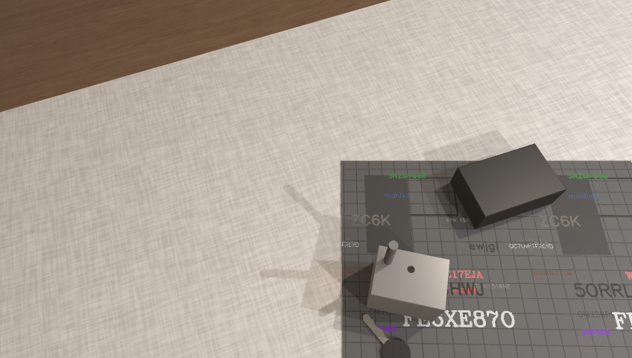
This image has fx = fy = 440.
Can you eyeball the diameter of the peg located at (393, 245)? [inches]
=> 0.3 inches
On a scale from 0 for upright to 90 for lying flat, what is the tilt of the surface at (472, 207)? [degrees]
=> 0 deg
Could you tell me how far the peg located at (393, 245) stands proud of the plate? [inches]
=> 1.6 inches
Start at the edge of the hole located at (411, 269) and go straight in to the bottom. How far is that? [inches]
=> 0.3 inches
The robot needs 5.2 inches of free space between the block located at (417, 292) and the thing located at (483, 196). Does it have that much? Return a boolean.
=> false
